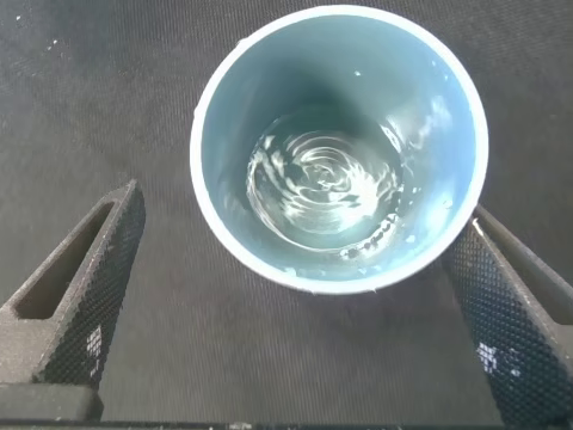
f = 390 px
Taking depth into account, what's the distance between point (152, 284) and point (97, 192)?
57 mm
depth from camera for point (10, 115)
202 mm
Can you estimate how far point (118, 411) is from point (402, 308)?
155 mm
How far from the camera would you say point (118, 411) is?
195 mm
